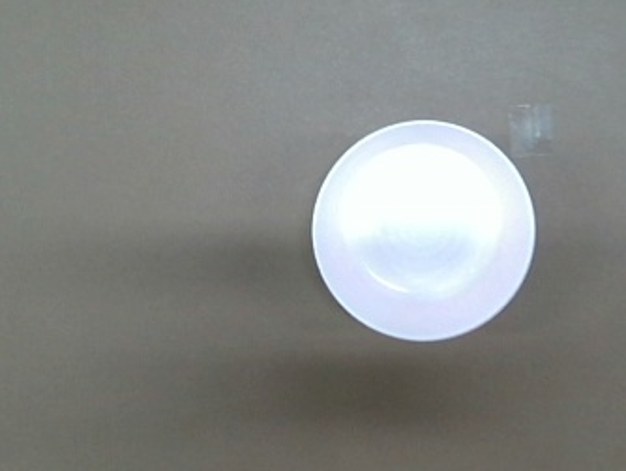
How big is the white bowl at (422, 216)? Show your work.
Real size ~ 12.8 cm
Opposite edges: (345, 152), (502, 309)
Size in pixels = sqrt((502 - 345)**2 + (309 - 152)**2) = 222 px
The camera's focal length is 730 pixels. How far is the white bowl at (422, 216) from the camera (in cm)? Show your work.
Distance from the camera = focal length * real size / size in pixels = 730 * 12.8 / 222 = 42.1 cm
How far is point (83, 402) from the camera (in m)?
0.459
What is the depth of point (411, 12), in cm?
41.7
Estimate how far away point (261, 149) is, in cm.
43.2
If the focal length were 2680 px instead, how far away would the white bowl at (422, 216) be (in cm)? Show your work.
Distance from the camera = focal length * real size / size in pixels = 2680 * 12.8 / 222 = 154.5 cm
